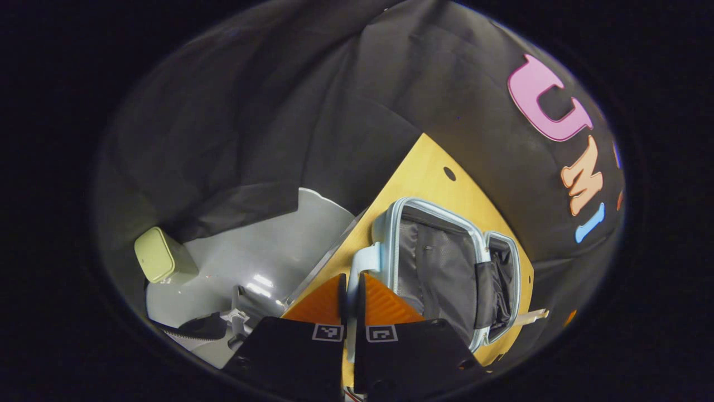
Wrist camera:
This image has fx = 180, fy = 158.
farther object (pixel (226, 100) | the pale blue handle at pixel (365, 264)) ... pixel (226, 100)
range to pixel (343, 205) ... 42.8 in
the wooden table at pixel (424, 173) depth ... 16.8 in
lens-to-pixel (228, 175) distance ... 20.0 in
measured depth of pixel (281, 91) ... 14.9 in
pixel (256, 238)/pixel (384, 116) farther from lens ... pixel (256, 238)
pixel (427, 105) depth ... 18.4 in
